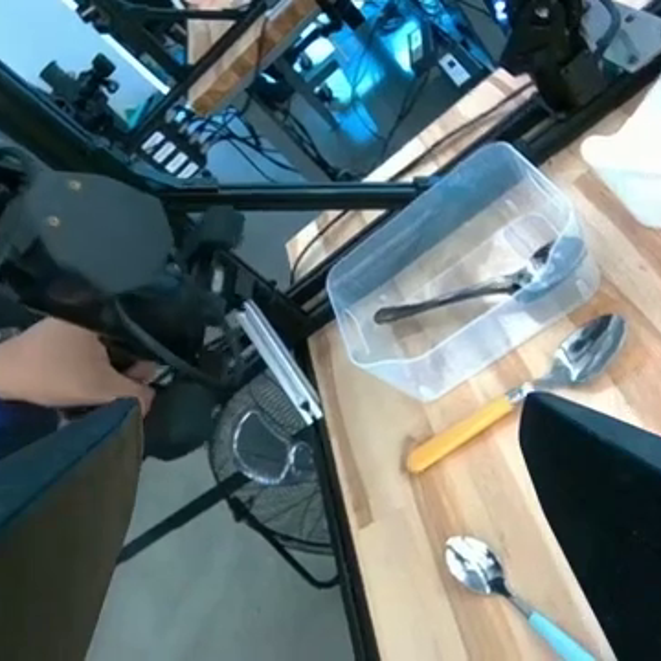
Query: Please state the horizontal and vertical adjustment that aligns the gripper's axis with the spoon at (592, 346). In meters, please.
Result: Move 0.198 meters to the right and 0.102 meters down.
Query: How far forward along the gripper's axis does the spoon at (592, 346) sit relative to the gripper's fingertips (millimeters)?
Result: I'd say 284 millimeters.
